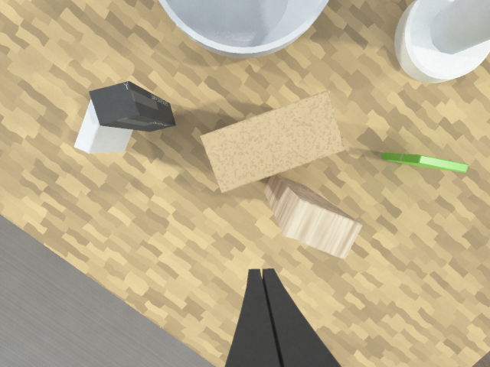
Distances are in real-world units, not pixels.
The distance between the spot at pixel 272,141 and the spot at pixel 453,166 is 17.6 cm.
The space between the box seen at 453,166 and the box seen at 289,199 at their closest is 8.9 cm.
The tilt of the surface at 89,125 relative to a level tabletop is 0 deg.
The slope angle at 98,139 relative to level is 90 deg.
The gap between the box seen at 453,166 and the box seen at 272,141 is 8.7 cm.
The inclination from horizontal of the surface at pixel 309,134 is 0 deg.
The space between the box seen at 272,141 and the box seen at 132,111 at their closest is 4.7 cm.
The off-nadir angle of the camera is 9 deg.
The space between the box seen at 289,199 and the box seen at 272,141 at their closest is 1.4 cm.
